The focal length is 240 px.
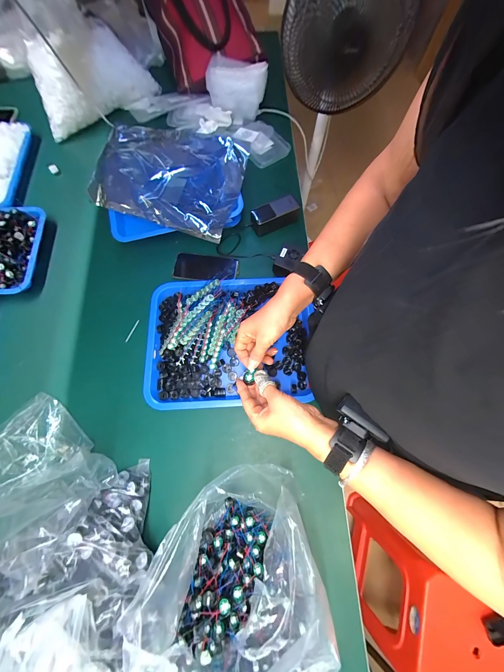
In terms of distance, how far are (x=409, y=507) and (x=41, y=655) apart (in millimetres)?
464

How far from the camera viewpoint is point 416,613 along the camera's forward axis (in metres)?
0.646

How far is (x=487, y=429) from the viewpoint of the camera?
156 millimetres

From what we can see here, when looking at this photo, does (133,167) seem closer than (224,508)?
No

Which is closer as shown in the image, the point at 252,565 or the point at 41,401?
the point at 252,565

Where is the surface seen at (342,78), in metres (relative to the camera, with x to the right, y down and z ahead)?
(0.231, -0.650, 0.626)

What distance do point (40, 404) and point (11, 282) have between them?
0.320 metres

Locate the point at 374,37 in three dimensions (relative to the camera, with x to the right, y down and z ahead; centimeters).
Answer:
(30.3, -73.0, 60.5)

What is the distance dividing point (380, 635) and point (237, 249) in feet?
3.866

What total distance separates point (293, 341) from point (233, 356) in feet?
0.471

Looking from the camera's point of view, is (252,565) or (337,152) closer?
(252,565)

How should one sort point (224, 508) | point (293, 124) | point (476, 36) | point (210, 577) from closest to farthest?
point (476, 36) → point (210, 577) → point (224, 508) → point (293, 124)

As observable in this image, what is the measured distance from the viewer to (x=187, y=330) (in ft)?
1.800

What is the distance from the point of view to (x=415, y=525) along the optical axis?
23.4 cm

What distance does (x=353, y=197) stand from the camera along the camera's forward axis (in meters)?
0.342

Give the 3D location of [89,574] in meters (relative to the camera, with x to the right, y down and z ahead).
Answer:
(-0.249, 0.370, 0.376)

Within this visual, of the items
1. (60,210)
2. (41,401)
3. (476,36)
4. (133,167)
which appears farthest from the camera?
(60,210)

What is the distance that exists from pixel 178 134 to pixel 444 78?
1.990ft

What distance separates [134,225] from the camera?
609 millimetres

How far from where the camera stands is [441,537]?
0.717 feet

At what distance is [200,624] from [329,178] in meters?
1.926

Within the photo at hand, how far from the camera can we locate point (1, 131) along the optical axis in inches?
27.39

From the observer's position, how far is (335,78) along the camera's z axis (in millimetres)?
622
